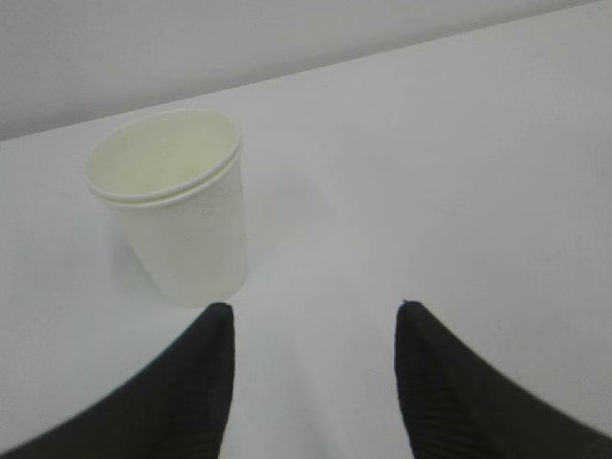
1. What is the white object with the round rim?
It is a white cup.
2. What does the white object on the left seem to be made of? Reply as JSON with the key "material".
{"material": "paper"}
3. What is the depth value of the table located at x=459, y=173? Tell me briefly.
Somewhere near 320 millimeters.
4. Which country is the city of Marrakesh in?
Morocco
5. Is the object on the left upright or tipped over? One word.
Upright
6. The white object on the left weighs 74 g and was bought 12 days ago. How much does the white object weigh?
The white object weighs 74 g.
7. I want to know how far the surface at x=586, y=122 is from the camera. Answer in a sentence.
The surface at x=586, y=122 sits about 357 millimeters away.
